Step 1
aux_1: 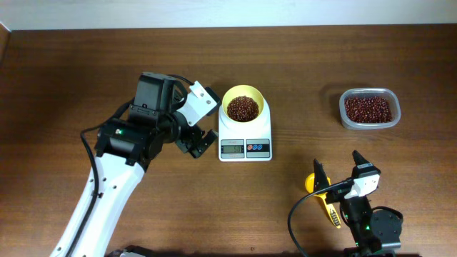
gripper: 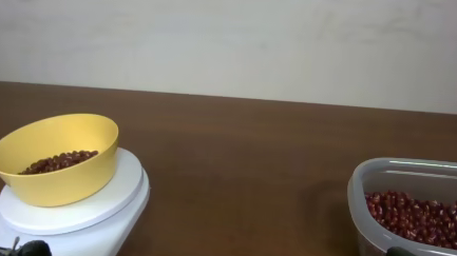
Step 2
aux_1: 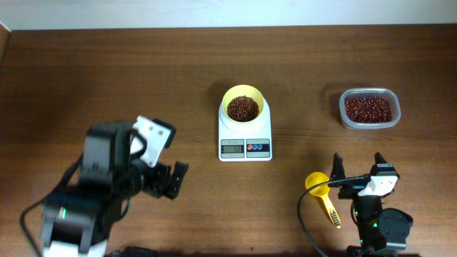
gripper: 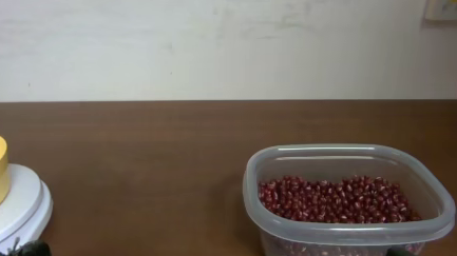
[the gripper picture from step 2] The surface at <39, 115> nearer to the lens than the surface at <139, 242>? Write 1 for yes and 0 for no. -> 0
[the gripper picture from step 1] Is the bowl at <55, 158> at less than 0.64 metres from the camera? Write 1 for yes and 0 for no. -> 1
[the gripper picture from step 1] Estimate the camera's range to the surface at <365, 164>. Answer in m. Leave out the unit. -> 0.308
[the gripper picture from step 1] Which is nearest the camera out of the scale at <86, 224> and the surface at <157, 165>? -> scale at <86, 224>
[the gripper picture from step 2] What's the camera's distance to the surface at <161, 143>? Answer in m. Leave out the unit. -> 0.493
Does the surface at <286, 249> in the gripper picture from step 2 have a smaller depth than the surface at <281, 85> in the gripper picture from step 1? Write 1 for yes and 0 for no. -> 1
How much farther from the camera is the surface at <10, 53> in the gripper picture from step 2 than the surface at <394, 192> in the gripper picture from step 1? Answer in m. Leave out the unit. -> 0.272
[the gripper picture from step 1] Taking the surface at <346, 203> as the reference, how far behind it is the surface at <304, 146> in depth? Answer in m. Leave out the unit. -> 0.112
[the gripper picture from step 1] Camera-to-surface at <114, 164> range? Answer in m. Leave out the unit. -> 0.348
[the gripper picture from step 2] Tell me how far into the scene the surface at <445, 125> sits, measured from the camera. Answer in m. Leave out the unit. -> 0.540
